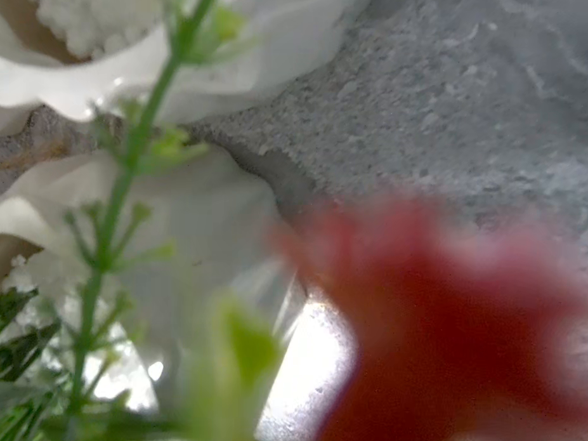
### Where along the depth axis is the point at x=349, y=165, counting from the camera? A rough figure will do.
Maybe 5 inches.

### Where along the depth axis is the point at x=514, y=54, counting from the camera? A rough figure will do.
Maybe 5 inches.

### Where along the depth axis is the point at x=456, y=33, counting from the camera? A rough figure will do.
Maybe 5 inches.

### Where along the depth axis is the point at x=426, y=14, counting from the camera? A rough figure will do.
Maybe 5 inches.

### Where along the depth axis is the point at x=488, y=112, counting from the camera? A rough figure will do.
Maybe 5 inches.

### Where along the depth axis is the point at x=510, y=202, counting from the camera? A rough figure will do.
Maybe 5 inches.

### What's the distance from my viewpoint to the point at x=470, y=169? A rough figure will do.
Its depth is about 5 inches.

